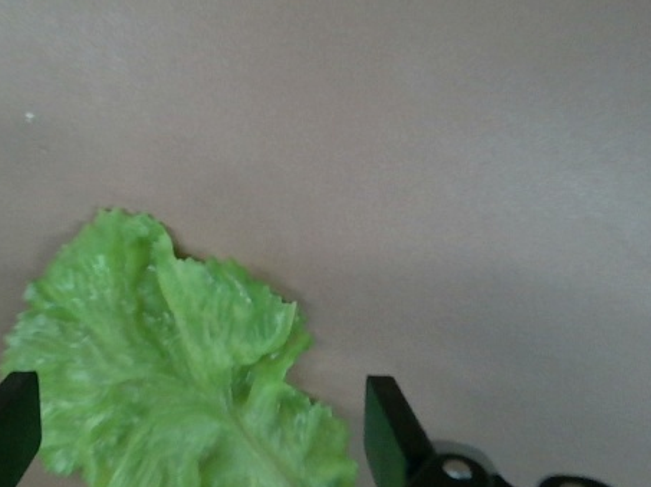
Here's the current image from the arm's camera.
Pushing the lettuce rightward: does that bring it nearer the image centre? yes
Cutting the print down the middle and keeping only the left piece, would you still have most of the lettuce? yes
